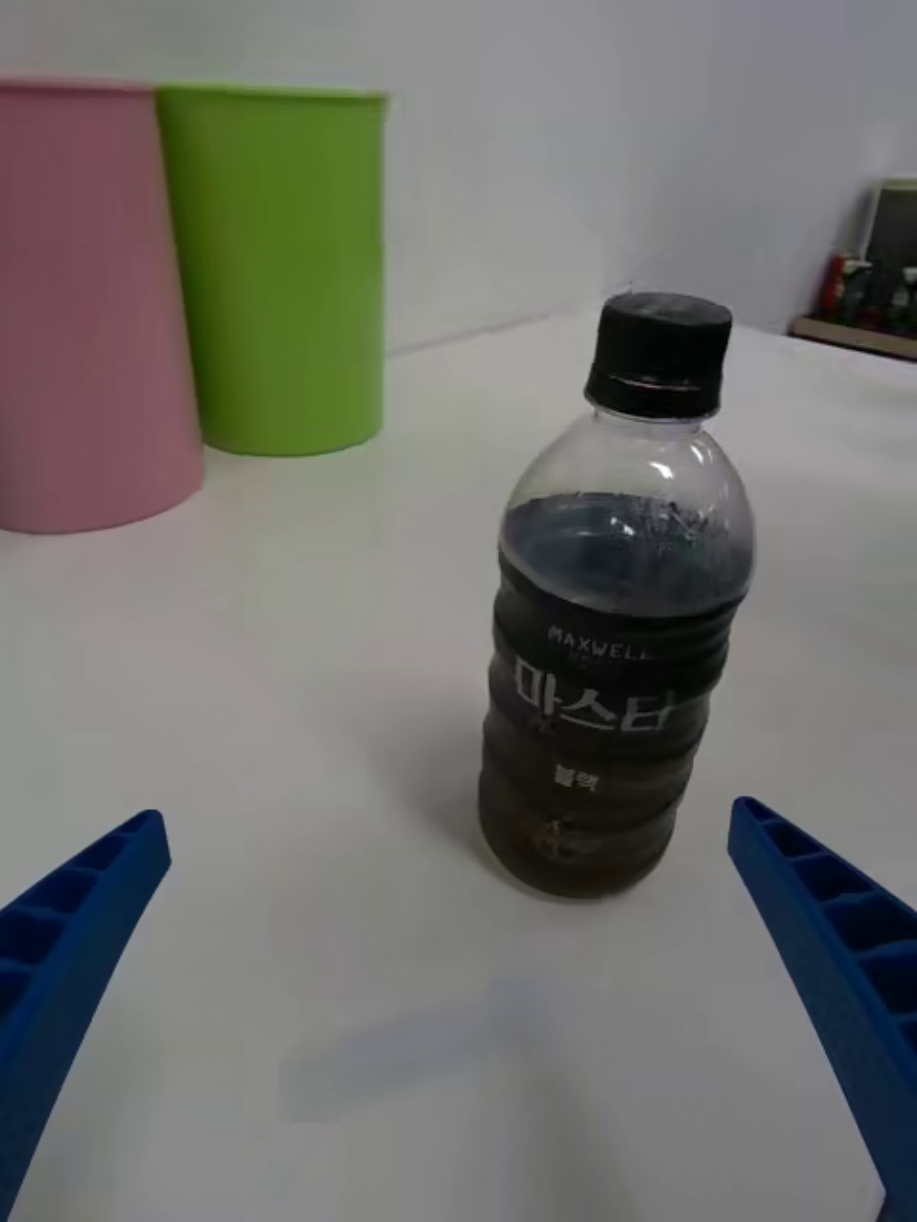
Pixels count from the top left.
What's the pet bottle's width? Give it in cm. 6.2 centimetres
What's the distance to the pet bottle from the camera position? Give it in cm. 18.9 centimetres
